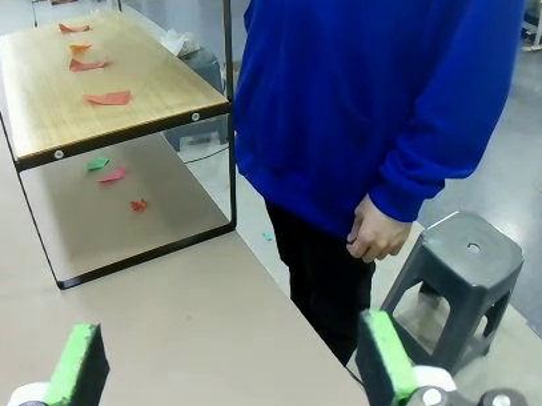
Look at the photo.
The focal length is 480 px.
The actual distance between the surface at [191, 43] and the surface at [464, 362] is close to 1.84 m.
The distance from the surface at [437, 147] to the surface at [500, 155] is 2.08 m.
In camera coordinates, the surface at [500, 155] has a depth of 2.32 m.
